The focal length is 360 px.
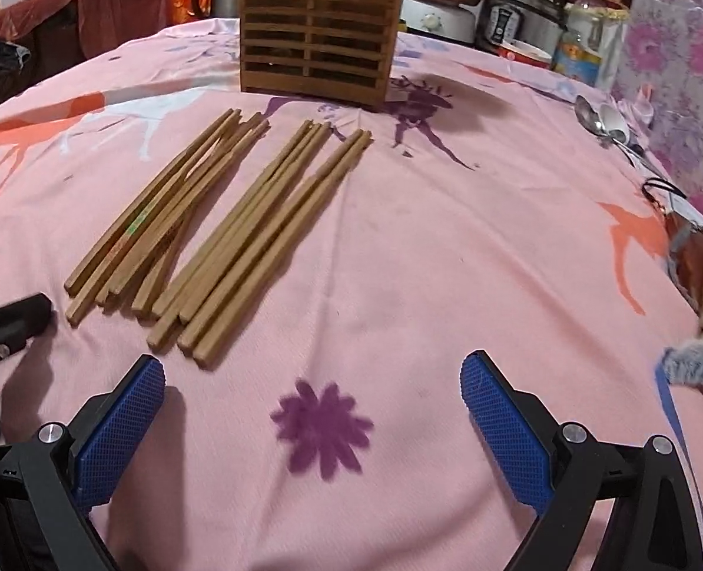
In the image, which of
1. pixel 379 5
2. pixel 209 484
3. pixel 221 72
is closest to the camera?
pixel 209 484

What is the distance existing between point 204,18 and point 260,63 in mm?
891

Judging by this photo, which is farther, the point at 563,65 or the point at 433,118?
the point at 563,65

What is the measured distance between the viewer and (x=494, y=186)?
0.766 ft

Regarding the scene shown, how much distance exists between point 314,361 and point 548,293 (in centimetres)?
12.3

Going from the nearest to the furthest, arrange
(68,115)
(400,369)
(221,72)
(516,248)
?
(400,369) < (516,248) < (68,115) < (221,72)

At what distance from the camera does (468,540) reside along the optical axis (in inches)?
3.50

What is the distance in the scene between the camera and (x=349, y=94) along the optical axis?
30.1 cm

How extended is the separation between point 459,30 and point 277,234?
3.009ft

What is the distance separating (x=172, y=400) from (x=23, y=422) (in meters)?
0.064

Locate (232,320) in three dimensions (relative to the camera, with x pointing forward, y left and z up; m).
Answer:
(0.134, 0.045, -0.014)

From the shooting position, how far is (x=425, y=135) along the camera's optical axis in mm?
277

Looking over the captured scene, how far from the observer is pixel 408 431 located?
115mm

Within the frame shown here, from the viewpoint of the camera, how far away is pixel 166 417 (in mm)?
104

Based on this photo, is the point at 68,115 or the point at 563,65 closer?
the point at 68,115

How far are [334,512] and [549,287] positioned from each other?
0.484 feet

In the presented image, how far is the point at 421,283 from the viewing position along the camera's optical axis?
0.164 metres

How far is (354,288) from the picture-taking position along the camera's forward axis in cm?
15.7

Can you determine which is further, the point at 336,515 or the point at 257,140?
the point at 257,140

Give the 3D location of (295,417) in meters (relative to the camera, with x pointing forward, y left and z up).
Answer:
(0.113, 0.018, -0.044)

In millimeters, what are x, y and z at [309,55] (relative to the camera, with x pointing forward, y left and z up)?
(280, 34, 208)

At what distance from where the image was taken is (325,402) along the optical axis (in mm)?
119

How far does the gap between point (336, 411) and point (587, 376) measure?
0.114 m
